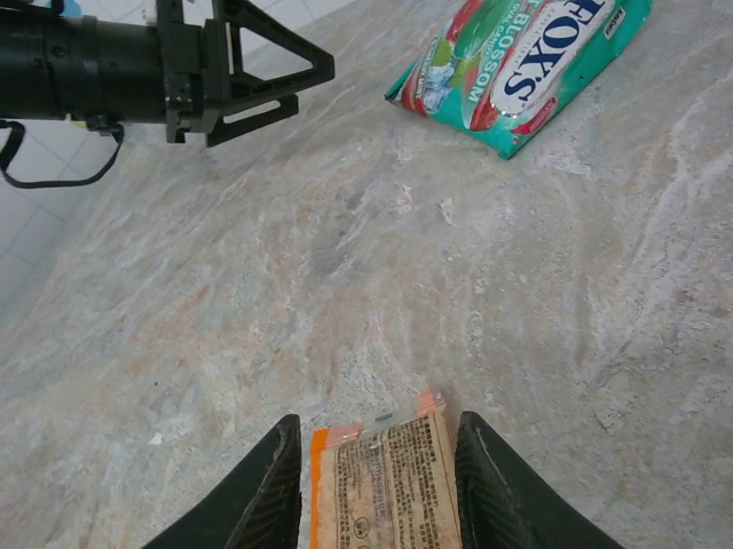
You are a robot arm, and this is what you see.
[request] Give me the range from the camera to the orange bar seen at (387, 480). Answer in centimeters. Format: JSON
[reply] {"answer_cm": 19.3}
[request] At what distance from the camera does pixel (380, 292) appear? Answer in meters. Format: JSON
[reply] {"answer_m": 0.273}
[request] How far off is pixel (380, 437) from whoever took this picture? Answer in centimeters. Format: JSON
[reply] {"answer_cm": 20.8}
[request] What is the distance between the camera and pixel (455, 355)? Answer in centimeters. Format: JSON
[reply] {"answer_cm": 22.5}
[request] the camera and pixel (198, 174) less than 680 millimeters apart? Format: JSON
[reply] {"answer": true}
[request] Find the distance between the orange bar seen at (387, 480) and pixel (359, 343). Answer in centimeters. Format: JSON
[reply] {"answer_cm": 8.4}
